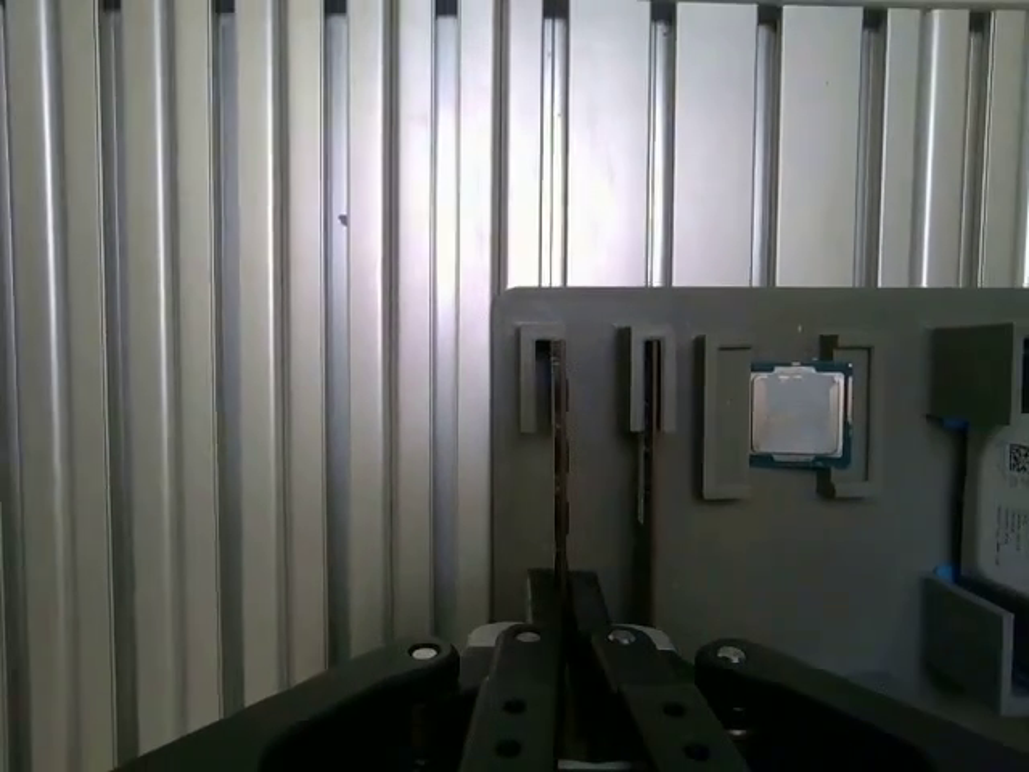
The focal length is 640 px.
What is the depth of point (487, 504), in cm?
23.5
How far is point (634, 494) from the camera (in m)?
0.228
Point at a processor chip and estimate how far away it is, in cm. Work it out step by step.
Pixel: (798, 398)
Opposite edges: (800, 362), (800, 467)
Apparent size = 467 - 362 = 105 px
True size ≈ 3.7 cm
Distance = focal length × true size / apparent size = 640 × 3.7 / 105 = 22.6 cm
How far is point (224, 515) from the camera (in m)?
0.234
